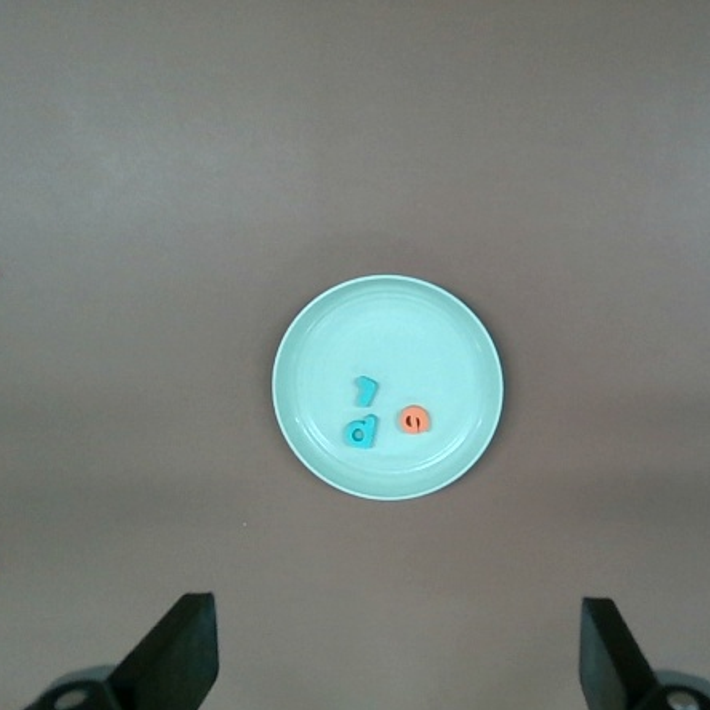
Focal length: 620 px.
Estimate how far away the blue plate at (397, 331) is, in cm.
53.6
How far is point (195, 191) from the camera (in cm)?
52.4
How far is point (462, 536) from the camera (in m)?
0.587
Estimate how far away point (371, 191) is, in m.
0.523
